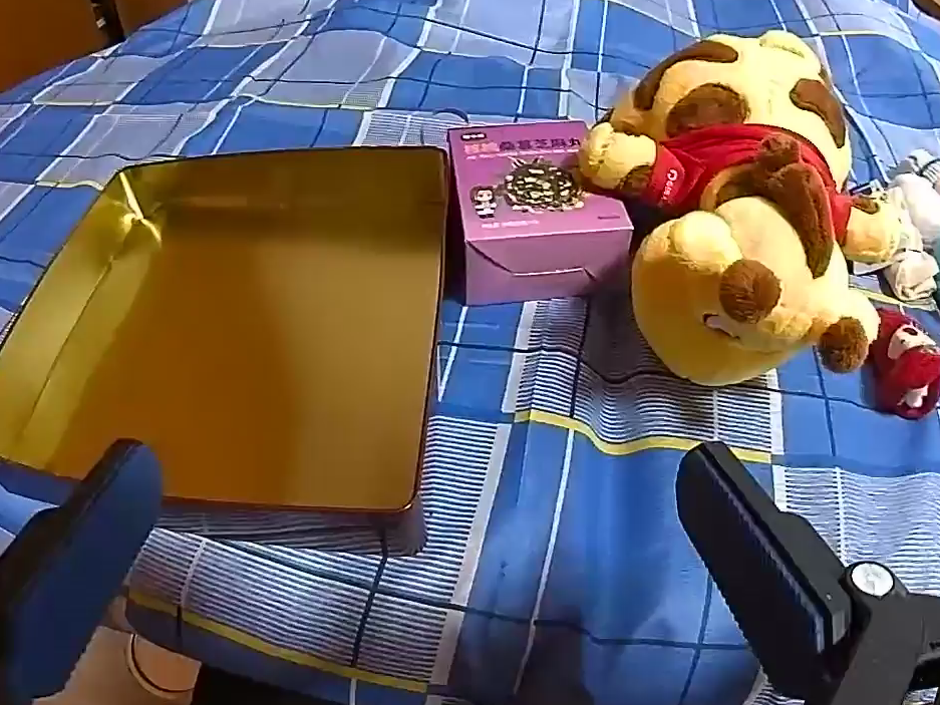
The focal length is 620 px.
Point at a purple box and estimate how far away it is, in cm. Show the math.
Pixel: (537, 238)
Edges: (460, 217), (619, 201)
Apparent span = √((619 − 460)² + (217 − 201)²) = 160 px
True span ≈ 10.0 cm
Depth = focal length × true span ÷ apparent span = 620 × 10.0 ÷ 160 = 38.8 cm
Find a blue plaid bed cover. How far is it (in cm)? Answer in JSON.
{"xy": [560, 596], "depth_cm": 25.5}
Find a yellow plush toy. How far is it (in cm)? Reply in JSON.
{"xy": [732, 134], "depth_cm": 32.5}
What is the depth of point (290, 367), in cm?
37.2
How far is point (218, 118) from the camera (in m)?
0.588
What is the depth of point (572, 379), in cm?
33.9
